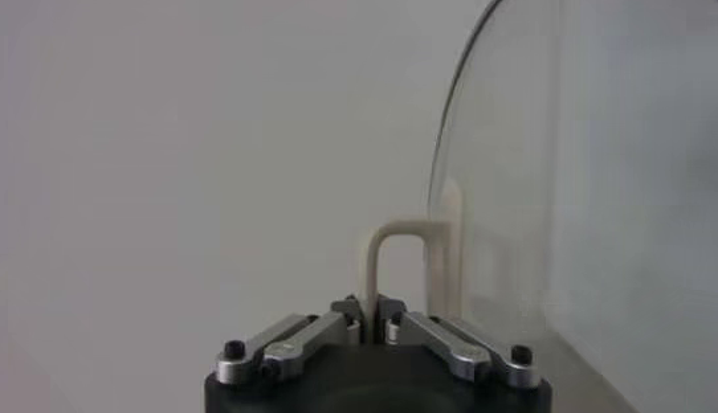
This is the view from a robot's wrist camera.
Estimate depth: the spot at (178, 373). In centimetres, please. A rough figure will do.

That's 59 cm.

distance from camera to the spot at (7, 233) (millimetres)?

Depth: 557 mm.

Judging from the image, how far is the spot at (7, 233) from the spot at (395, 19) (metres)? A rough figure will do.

Straight line: 0.57 m.

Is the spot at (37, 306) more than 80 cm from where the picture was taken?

No

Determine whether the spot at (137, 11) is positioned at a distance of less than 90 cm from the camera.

Yes

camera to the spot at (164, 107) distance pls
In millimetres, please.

540 mm.

